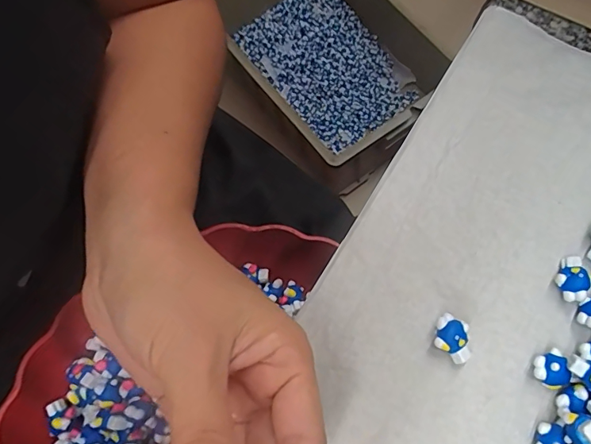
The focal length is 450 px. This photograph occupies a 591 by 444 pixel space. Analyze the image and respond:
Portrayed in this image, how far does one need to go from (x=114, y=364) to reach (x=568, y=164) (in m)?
0.278

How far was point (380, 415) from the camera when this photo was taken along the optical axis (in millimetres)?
194

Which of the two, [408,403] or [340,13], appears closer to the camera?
[408,403]

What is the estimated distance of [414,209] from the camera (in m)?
0.222

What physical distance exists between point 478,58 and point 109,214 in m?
0.204

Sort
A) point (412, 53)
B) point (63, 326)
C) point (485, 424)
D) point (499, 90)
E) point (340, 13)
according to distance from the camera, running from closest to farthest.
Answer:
point (485, 424) < point (499, 90) < point (63, 326) < point (412, 53) < point (340, 13)

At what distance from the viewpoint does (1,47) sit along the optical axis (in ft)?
0.586

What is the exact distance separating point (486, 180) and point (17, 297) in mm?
229

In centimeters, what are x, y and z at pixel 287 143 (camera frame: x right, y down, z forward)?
(-1.0, -15.7, 91.3)

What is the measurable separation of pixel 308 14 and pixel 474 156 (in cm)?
102.4

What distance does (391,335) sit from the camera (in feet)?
0.668

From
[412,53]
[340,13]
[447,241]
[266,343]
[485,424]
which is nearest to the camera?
[266,343]

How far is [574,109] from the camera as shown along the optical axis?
227mm

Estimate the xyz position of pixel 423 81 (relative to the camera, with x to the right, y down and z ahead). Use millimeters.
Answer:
(308, -336, 1040)

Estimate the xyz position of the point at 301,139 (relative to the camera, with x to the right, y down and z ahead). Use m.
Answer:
(0.018, -0.162, 0.893)

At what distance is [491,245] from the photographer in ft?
0.694

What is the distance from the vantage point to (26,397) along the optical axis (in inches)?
10.52

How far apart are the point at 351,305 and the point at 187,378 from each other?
8.7 centimetres

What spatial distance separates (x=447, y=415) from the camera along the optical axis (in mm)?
189

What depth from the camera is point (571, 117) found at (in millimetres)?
225

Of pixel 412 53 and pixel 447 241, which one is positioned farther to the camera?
pixel 412 53

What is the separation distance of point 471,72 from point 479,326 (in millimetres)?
140

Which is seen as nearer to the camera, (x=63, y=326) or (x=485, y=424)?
(x=485, y=424)
